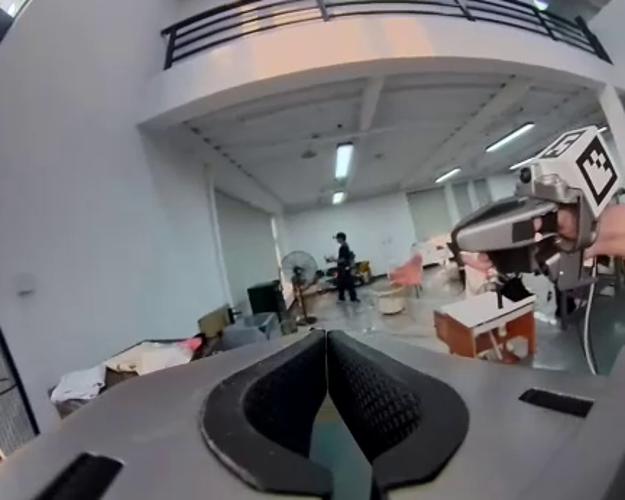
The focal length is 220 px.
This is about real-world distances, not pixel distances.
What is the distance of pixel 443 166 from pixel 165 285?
17.217 ft

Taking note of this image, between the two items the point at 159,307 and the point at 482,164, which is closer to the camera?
the point at 159,307

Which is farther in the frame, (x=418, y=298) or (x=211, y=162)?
(x=418, y=298)

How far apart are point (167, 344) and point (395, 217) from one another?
505.2cm

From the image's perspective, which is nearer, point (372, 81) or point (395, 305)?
point (372, 81)

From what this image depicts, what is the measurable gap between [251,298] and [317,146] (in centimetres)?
243.8

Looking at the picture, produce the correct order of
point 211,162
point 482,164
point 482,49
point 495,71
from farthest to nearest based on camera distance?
1. point 482,164
2. point 211,162
3. point 495,71
4. point 482,49

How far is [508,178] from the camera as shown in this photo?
4114 mm

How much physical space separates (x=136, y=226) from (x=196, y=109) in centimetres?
101.9

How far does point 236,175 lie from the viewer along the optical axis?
3256 millimetres

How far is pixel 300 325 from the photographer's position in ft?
13.362

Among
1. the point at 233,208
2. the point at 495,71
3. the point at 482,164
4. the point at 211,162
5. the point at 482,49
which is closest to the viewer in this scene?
the point at 482,49

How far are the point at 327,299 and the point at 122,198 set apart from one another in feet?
15.374

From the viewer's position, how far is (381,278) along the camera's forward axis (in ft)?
16.787

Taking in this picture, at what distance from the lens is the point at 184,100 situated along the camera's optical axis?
1321 millimetres

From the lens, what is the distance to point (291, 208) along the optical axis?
5.235 m

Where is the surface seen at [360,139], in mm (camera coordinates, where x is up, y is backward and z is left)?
(1629, -2937, -715)

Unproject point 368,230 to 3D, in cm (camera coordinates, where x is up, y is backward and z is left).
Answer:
(45.5, -511.5, -132.8)

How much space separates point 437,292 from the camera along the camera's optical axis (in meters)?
4.031

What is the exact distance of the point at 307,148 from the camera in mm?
3061

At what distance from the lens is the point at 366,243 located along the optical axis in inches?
201.86

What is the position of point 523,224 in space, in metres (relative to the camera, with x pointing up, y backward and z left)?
(0.018, -0.154, -0.194)

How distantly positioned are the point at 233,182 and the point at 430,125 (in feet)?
10.129
